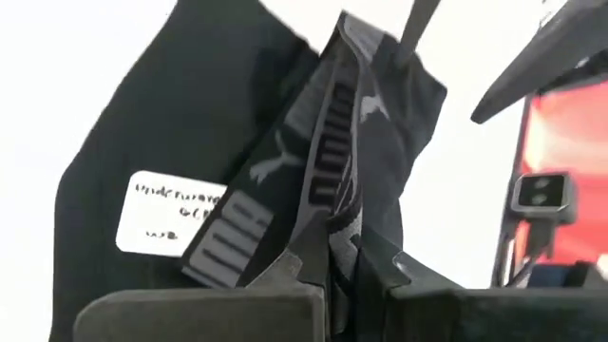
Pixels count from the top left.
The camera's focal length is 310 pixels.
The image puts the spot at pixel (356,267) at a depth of 8 cm.
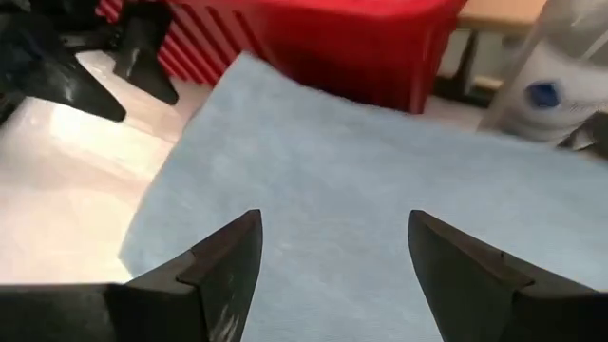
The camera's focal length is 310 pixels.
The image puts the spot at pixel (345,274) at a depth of 22 cm.
